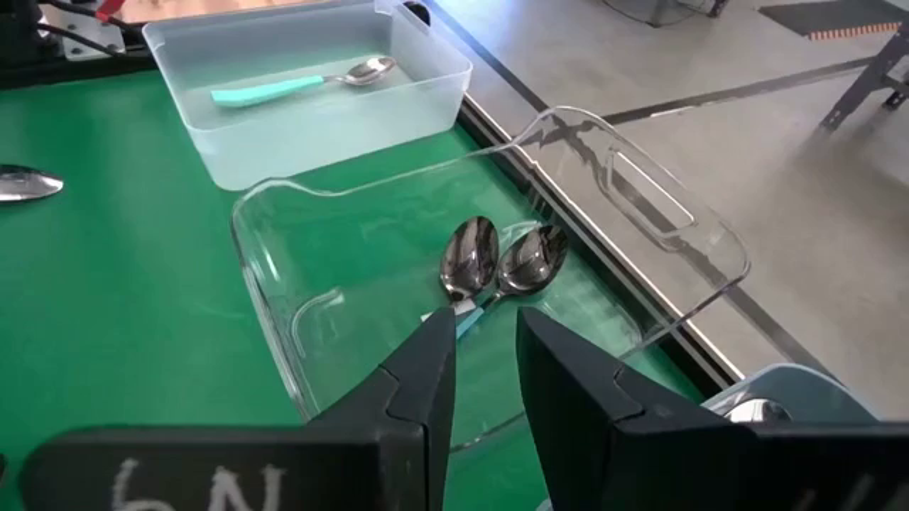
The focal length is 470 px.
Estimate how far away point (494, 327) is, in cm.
32.9
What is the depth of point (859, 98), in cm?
222.5
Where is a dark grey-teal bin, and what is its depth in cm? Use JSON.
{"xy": [796, 391], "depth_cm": 24.0}
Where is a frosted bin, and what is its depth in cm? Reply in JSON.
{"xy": [425, 85], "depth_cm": 41.0}
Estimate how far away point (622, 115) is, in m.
2.09
